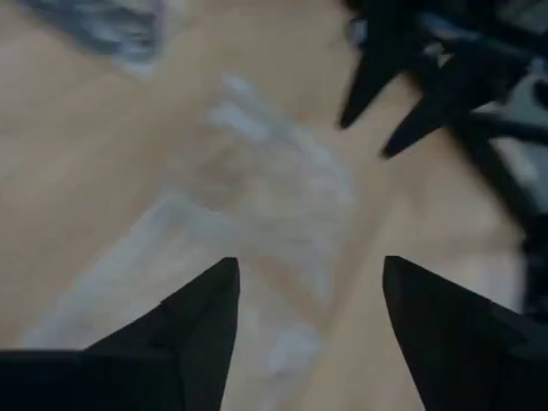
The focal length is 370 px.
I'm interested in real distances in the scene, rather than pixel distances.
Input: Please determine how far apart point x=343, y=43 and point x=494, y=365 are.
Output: 44.5 centimeters
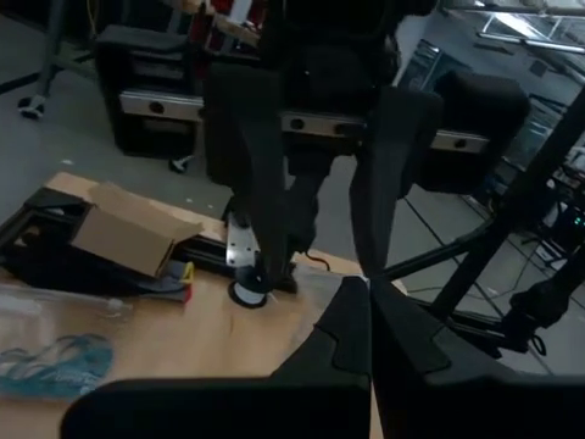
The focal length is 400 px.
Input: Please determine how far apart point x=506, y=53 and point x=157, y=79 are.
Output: 567.8 centimeters
